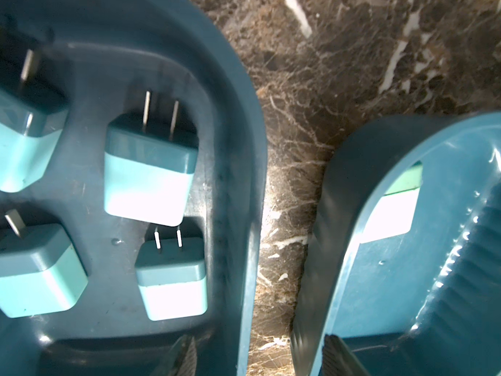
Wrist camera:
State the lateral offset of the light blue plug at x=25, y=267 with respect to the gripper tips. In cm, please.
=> 12.4cm to the left.
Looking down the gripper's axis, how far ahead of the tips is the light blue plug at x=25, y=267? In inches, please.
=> 1.6in.
